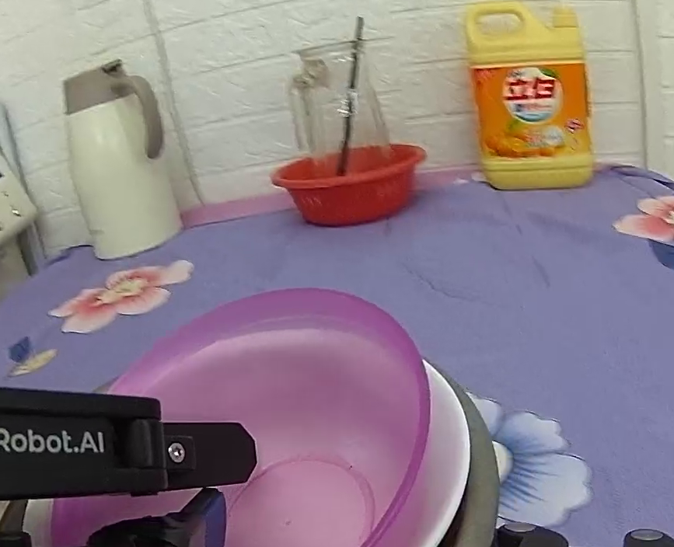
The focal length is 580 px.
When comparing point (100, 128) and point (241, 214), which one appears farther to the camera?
point (241, 214)

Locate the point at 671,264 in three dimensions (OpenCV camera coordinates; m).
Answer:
(0.274, -0.016, 0.421)

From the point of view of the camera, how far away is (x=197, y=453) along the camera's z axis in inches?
4.49

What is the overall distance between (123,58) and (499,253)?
1.946 feet

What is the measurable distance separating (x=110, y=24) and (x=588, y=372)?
75.9 cm

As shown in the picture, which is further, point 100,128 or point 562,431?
point 100,128

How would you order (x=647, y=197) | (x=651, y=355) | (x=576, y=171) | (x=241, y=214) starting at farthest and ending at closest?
(x=241, y=214)
(x=576, y=171)
(x=647, y=197)
(x=651, y=355)

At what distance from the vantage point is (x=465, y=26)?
64.1 centimetres

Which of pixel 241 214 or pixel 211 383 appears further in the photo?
pixel 241 214

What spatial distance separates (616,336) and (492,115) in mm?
384

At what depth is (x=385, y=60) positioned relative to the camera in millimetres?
736

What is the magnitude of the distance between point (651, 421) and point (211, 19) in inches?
28.10

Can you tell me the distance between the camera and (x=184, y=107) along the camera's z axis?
0.78m

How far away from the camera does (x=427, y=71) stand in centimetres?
73.6

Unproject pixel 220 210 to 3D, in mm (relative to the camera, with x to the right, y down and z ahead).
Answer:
(-163, -91, 803)

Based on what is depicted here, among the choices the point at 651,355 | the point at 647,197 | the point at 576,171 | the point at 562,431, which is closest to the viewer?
the point at 562,431

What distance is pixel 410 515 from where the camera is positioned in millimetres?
97

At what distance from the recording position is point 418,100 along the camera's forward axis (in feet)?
2.47

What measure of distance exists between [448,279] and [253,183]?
0.43m

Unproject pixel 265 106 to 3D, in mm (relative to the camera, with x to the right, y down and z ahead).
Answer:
(-97, -233, 774)

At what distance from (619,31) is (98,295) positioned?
740 mm

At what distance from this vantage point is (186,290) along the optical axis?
55.7 centimetres

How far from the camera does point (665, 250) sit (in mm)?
435
